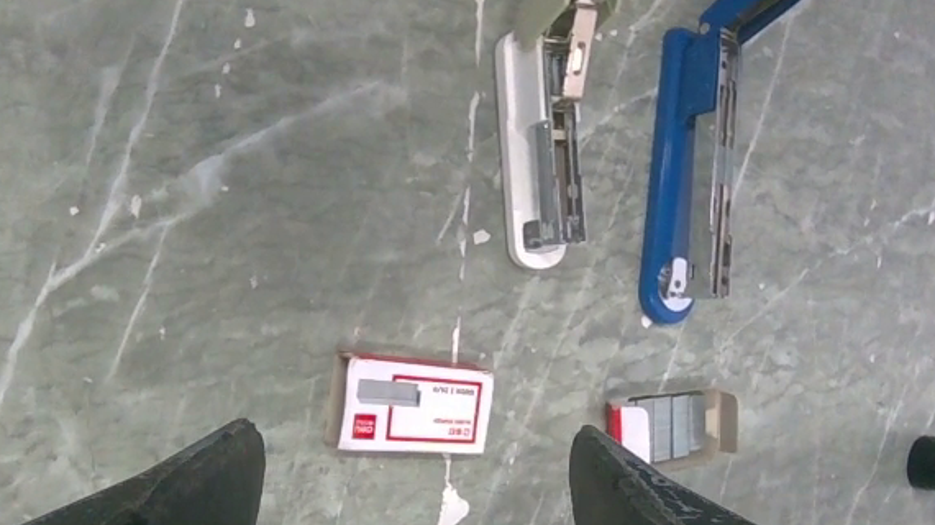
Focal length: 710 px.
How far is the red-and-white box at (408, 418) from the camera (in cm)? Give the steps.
True size ≈ 3.8 cm
Edge pixels: (405, 451), (414, 360)
Size in the image = √((414 - 405)² + (451 - 360)²) = 91 px
Distance = focal length · true size / size in the image = 710 · 3.8 / 91 = 29.6 cm
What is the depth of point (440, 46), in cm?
30.4
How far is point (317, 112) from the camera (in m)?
0.279
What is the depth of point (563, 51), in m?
0.292
